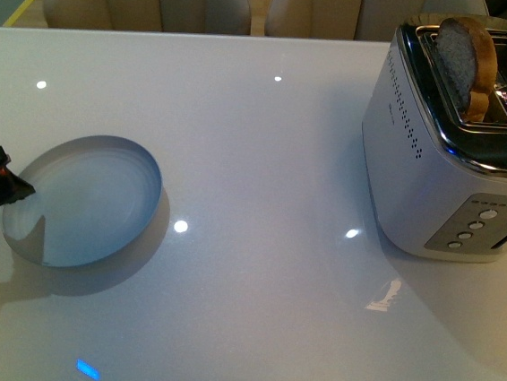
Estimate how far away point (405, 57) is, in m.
0.386
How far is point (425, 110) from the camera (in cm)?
33.1
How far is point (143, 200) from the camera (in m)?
0.475
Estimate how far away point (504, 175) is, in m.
0.292
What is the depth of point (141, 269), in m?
0.432
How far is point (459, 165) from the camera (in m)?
0.298
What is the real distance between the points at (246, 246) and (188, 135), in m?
0.217
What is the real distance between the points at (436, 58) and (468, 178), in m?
0.145
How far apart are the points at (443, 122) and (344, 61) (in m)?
0.410
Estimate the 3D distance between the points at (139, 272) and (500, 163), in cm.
38.9
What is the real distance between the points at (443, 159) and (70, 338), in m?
0.419
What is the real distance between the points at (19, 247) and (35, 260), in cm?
2.4
